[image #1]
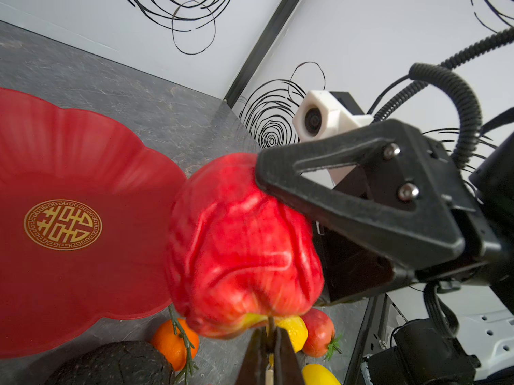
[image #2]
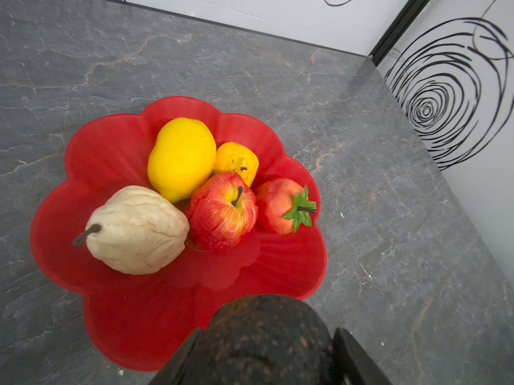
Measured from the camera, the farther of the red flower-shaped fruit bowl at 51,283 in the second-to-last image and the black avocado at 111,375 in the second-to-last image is the red flower-shaped fruit bowl.
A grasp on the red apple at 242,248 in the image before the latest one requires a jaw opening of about 0.056 m.
